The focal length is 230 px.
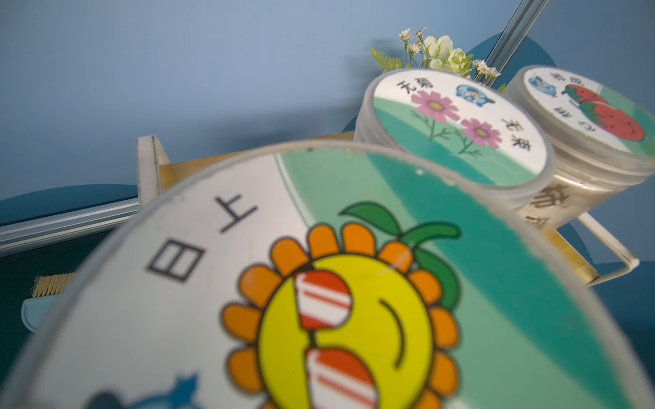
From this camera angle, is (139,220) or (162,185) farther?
(162,185)

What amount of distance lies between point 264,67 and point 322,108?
143 millimetres

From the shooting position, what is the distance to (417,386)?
0.186ft

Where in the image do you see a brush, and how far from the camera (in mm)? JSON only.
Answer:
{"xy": [53, 283], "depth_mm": 406}

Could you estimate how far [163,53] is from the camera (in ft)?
0.980

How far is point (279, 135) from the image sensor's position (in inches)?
18.94

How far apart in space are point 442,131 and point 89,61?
40.3 centimetres

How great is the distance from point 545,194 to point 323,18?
0.366m

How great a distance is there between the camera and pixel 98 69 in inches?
11.18

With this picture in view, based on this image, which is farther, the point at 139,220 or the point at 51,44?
the point at 51,44

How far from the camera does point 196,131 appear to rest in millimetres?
400

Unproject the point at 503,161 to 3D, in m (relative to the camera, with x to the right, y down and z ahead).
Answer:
(0.075, -0.023, 0.095)

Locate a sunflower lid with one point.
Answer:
[337,283]

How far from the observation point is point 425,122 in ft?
0.337

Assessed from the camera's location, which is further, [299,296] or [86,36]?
[86,36]

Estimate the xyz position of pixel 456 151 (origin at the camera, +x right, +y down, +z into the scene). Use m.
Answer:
(0.056, -0.027, 0.095)

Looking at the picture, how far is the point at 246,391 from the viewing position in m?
0.055

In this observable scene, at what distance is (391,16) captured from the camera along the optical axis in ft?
1.254

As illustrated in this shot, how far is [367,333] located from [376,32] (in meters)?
0.477
